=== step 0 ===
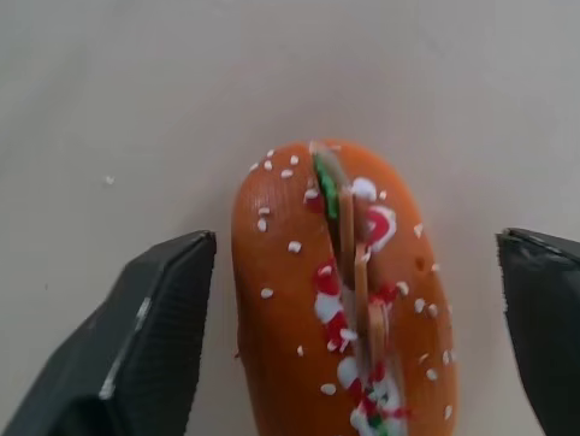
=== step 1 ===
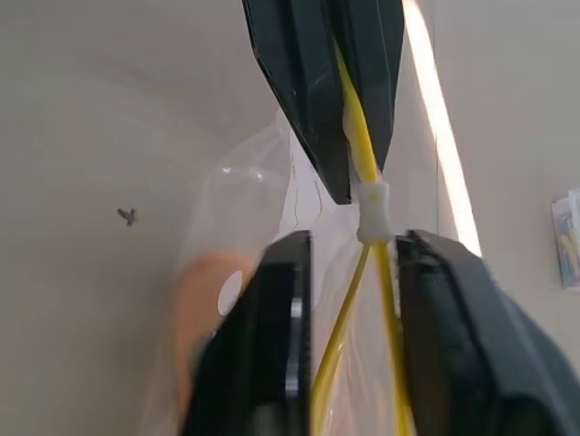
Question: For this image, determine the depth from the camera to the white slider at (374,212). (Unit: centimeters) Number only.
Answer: 9.3

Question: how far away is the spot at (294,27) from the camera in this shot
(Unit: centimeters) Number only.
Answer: 9.7

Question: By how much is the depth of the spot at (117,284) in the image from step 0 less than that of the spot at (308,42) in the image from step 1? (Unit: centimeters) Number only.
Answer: 2.3

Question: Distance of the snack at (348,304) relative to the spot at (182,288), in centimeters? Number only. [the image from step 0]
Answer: 3.1

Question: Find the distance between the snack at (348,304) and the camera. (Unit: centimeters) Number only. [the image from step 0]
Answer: 9.1

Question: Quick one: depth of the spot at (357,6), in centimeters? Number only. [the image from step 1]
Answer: 10.0

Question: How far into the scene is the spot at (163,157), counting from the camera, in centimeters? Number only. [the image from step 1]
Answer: 22.2

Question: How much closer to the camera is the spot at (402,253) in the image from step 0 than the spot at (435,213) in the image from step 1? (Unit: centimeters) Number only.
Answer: 24.9

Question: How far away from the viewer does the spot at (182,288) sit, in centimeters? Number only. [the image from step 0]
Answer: 8.3

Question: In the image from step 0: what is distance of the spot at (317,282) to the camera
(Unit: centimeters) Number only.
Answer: 9.1

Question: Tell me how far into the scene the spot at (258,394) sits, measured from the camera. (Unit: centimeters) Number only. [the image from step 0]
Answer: 9.4

